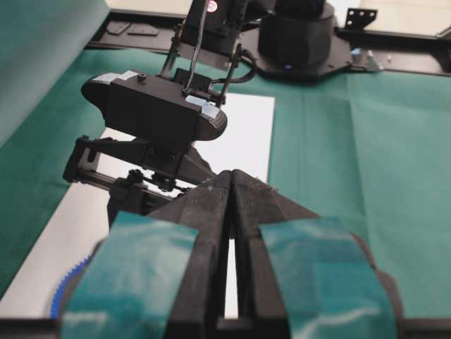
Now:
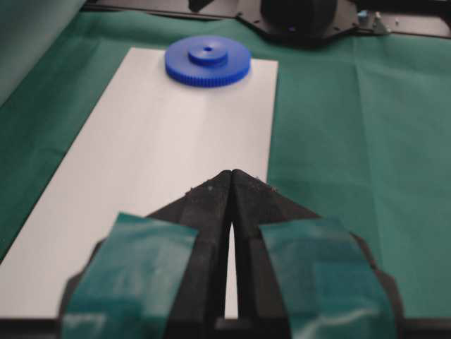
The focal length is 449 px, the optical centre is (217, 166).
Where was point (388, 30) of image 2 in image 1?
[381, 67]
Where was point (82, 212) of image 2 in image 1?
[84, 244]
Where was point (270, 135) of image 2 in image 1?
[267, 169]
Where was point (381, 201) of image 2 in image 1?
[375, 234]
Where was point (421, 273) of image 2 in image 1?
[414, 305]
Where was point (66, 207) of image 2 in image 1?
[68, 239]
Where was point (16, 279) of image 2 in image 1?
[18, 310]
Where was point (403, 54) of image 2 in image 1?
[395, 90]
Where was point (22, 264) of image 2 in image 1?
[25, 295]
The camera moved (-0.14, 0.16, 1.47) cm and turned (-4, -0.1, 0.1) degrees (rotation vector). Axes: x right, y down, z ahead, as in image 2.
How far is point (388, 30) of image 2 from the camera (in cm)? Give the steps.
Same point in image 1: (381, 67)
Lens distortion: small
Corrected for the turn = (381, 67) rotated by (4, 0.1, -0.1) degrees = (385, 33)
Shift in x = 385 - 388 = -3 px, too small to triangulate
Depth ≈ 67.8 cm
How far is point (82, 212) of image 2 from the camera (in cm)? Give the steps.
Same point in image 1: (84, 244)
Lens distortion: small
Corrected for the turn = (84, 244) rotated by (4, 0.1, -0.1) degrees = (86, 212)
Shift in x = 86 - 82 = 4 px, too small to triangulate
Depth ≈ 40.2 cm
